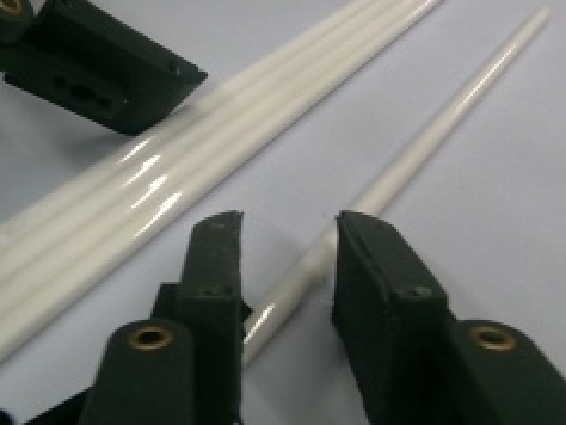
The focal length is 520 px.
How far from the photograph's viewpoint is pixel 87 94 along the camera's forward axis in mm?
113

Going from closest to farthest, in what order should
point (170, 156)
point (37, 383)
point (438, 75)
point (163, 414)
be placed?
point (163, 414), point (37, 383), point (170, 156), point (438, 75)

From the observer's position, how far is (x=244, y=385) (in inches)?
4.01

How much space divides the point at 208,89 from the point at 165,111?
0.020m

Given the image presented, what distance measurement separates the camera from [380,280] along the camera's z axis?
7.4 cm

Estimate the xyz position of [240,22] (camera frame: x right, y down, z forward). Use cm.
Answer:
(-1.3, -5.7, 15.7)

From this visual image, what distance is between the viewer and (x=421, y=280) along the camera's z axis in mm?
72

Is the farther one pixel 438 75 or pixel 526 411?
pixel 438 75

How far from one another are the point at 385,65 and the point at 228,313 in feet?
0.338

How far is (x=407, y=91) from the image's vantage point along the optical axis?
14.4 cm

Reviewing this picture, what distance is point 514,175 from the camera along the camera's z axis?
13.0 centimetres

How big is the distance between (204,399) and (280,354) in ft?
0.123

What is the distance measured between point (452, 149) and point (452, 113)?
1.2 centimetres

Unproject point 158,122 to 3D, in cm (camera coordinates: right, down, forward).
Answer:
(-3.2, -2.3, 13.2)

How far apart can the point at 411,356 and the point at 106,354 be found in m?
0.040

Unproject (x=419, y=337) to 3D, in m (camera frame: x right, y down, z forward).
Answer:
(0.018, 0.017, 0.070)

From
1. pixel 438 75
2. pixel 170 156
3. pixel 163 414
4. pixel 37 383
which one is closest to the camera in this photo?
pixel 163 414

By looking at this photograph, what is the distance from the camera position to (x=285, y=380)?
103 millimetres

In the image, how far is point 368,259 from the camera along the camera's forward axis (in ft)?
0.263

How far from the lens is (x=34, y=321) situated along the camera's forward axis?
10.5cm

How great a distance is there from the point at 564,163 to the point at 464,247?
0.121 ft

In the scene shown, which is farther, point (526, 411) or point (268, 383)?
point (268, 383)
